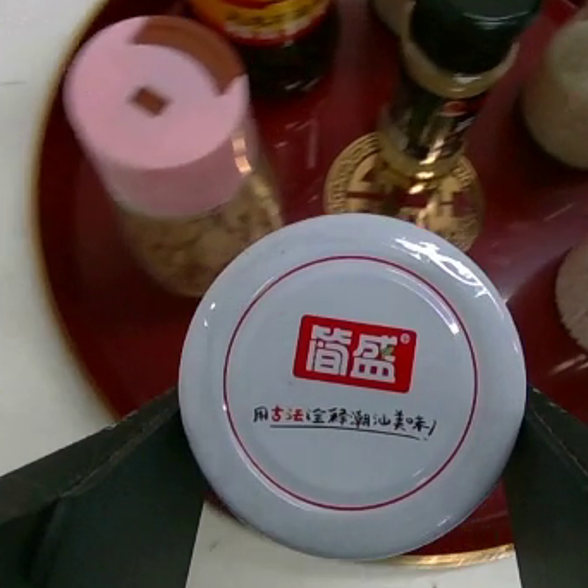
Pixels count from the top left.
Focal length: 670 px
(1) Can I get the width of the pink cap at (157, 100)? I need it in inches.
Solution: 1.8 inches
